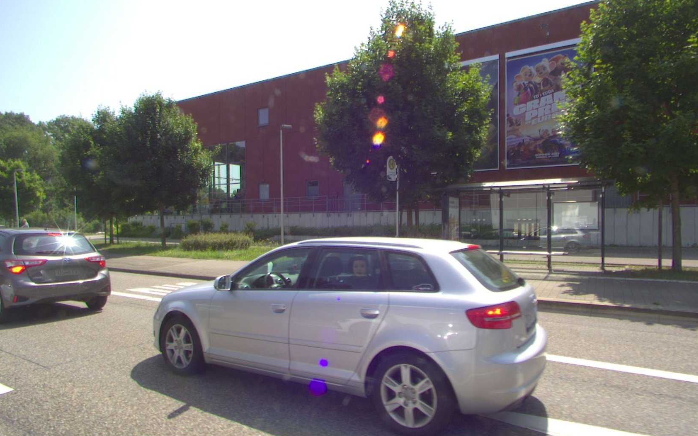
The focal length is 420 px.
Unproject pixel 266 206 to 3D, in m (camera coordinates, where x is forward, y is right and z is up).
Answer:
(31.18, -6.16, 0.85)

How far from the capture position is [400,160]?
44.3 feet

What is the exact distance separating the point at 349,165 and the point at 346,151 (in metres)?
0.42

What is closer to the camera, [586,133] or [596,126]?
[596,126]

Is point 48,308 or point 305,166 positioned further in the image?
point 305,166

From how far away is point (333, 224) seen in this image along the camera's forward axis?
28.1m

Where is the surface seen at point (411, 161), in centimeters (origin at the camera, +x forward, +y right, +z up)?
(1441, 216, 186)

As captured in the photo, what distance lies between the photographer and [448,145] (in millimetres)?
12672

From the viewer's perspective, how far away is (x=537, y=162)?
908 inches

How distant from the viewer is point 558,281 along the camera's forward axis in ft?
32.7

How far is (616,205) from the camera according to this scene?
21.2 metres

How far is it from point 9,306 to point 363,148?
9183 millimetres

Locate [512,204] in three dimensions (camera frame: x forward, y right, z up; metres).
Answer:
(23.76, 9.32, 0.75)

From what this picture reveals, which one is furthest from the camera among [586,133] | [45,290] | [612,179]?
[612,179]

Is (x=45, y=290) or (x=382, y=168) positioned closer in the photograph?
(x=45, y=290)

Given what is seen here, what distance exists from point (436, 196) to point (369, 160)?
308 centimetres

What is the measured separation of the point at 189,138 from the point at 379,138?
47.0 feet

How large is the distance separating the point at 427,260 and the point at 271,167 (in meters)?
31.1

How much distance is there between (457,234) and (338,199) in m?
15.0

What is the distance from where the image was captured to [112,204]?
83.5ft

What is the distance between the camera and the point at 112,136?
2240 centimetres

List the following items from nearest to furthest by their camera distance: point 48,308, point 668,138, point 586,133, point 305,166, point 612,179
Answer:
point 48,308, point 668,138, point 586,133, point 612,179, point 305,166

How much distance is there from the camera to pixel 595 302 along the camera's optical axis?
7721 mm
